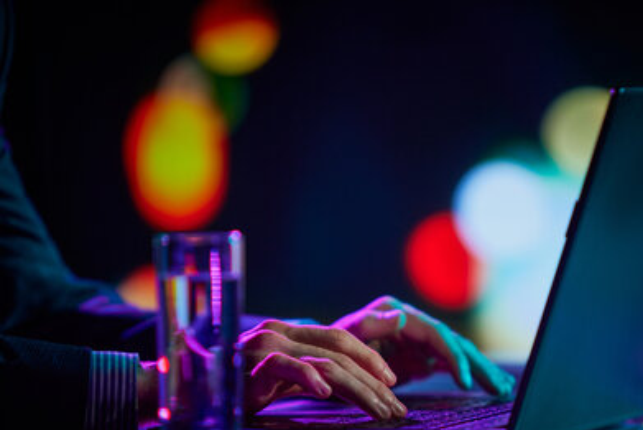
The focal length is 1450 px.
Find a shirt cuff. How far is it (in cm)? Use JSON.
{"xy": [112, 399], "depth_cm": 107.5}
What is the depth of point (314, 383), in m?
1.021
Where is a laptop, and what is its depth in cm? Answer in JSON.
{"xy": [589, 290], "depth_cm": 96.4}
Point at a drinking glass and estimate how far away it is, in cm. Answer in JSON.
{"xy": [199, 341], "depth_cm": 88.2}
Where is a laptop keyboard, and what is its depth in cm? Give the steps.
Pixel: (420, 420)
Edges: (291, 420), (507, 415)
Span in pixels = sqrt((507 - 291)^2 + (420 - 415)^2) = 216 px
Real span: about 15.9 cm
Depth = focal length * real span / span in pixels = 1450 * 15.9 / 216 = 106.7 cm
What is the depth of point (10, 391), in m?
1.061
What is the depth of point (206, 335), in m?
0.884
